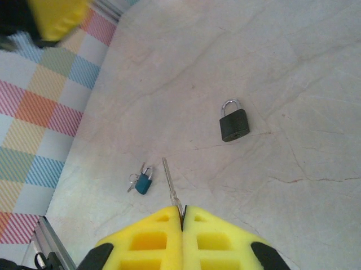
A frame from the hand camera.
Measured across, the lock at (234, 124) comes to 3.2 cm.
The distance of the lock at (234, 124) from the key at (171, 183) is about 12.0 cm.
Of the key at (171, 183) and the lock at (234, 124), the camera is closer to the lock.
